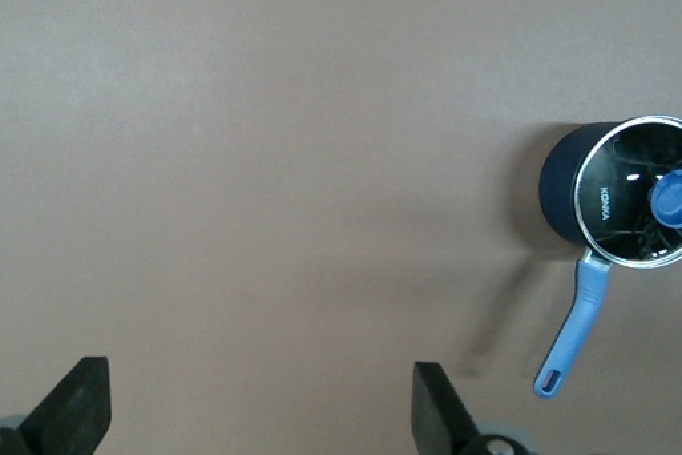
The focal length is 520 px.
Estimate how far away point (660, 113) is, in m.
0.652
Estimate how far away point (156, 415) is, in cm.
66.1
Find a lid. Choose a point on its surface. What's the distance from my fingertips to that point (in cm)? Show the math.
Where the fingertips would meet: at (261, 390), depth ~ 16.4 cm
Lid: at (642, 200), depth ~ 58.1 cm
Ahead = object depth - fingertip depth = 58.1 - 16.4 = 41.7 cm
Right of the fingertips ~ 40.7 cm
Down from the fingertips ~ -5.7 cm
Straight-line distance = sqrt(ahead**2 + right**2 + down**2) = sqrt(41.7**2 + 40.7**2 + (-5.7)**2) = 58.5 cm
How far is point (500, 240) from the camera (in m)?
0.660
